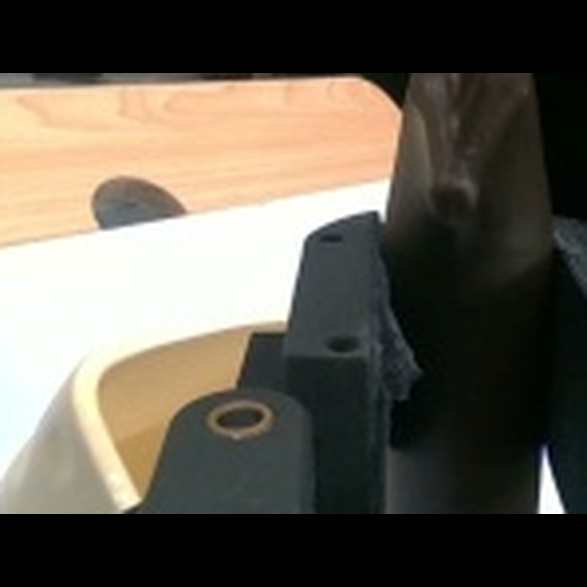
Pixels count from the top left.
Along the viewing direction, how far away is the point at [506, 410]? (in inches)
3.8
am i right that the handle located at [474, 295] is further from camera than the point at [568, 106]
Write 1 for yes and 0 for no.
0
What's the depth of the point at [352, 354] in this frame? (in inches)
3.1
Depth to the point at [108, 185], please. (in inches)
16.4
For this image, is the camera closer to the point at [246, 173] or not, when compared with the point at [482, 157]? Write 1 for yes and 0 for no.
0
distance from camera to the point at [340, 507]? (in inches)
3.2
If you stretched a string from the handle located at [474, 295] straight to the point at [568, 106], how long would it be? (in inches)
46.8
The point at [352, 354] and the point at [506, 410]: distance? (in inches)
1.0
